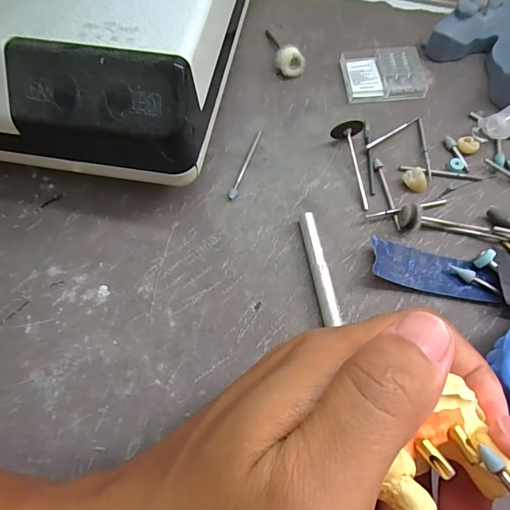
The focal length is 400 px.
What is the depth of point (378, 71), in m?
0.232
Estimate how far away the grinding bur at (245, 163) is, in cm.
21.3
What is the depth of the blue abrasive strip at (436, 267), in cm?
18.5
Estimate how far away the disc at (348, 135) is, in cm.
20.6
